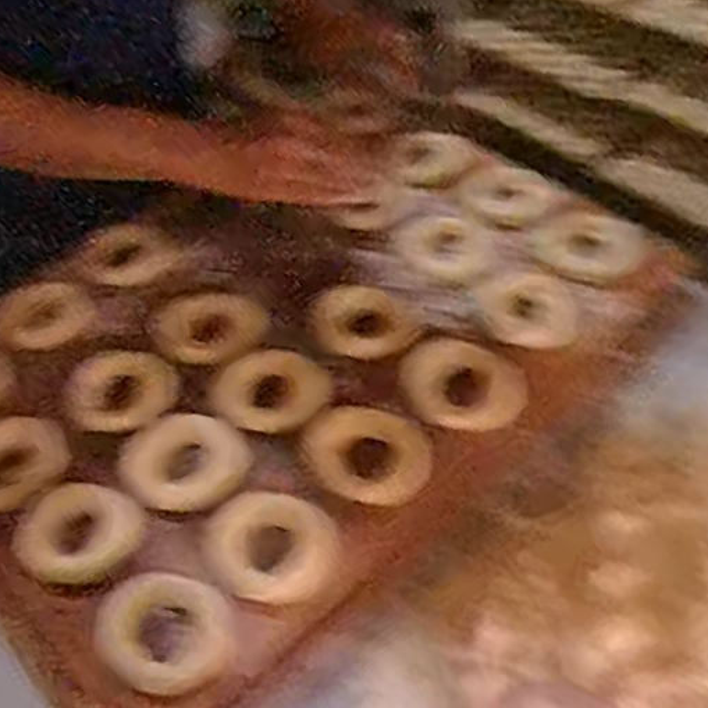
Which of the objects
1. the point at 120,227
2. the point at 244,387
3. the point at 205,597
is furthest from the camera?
the point at 120,227

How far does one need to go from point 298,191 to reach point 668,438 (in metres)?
0.395

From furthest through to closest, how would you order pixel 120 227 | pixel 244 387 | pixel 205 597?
pixel 120 227, pixel 244 387, pixel 205 597

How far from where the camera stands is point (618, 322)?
2.432ft

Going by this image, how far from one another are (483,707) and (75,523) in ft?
0.998

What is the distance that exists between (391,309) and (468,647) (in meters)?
0.277

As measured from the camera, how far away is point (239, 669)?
563mm

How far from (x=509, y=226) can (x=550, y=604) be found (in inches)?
13.47

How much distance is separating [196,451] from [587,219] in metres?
0.411

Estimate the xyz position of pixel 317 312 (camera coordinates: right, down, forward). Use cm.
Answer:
(-3.0, -3.4, 71.7)

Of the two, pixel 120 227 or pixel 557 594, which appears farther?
pixel 120 227

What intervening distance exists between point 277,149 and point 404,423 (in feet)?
0.943

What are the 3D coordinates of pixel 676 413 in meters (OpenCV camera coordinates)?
(0.253, 0.047, 0.697)

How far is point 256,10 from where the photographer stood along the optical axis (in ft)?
2.086

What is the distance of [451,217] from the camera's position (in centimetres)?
80.1

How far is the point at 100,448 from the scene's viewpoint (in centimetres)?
66.0

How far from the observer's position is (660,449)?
2.232ft

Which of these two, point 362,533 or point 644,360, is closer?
point 362,533

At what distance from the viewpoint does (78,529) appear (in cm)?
61.4

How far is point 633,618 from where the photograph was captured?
59.7cm

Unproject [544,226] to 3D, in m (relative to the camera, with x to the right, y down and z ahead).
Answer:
(0.172, -0.116, 0.794)

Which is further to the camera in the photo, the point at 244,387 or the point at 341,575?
the point at 244,387

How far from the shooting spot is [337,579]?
0.599 meters
